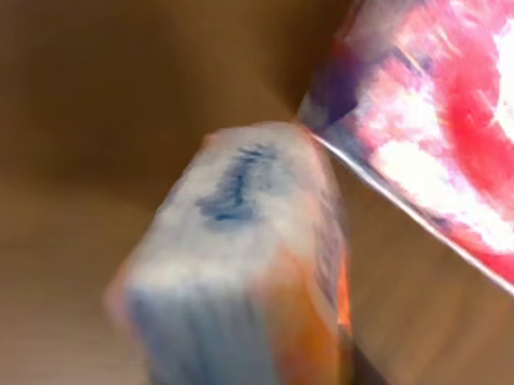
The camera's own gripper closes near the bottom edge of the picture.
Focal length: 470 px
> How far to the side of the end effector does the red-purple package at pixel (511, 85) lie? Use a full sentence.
Compared with the fingertips, the red-purple package sits off to the side by 0.076 metres to the right.
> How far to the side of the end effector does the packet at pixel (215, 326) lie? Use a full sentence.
Compared with the fingertips, the packet at pixel (215, 326) sits off to the side by 0.005 metres to the left.
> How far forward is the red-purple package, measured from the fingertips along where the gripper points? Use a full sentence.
The remaining forward travel before the fingers are even with the red-purple package is 0.071 metres.
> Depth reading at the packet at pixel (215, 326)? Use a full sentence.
The z-distance from the camera to the packet at pixel (215, 326) is 0.059 metres.
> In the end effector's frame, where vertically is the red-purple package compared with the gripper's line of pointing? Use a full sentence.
In the tool frame, the up-or-down offset from the tool line to the red-purple package is 0.044 metres up.
